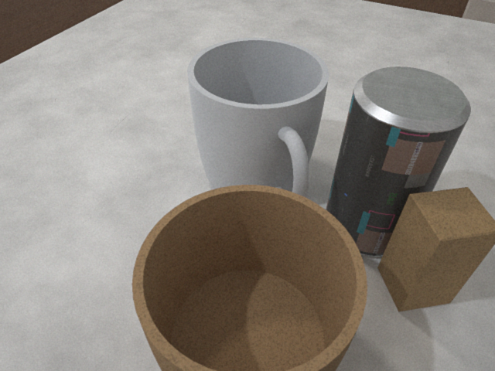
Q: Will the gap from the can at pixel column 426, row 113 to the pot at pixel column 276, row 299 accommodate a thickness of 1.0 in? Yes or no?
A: yes
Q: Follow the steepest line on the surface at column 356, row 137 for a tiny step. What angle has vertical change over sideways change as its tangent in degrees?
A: approx. 90 degrees
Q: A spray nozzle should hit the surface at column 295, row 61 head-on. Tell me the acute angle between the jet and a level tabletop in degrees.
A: approx. 0 degrees
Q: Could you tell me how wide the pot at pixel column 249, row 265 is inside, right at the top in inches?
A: approx. 4.0 in
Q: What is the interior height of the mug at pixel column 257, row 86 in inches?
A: approx. 4.0 in
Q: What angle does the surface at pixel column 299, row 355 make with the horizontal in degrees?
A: approx. 0 degrees
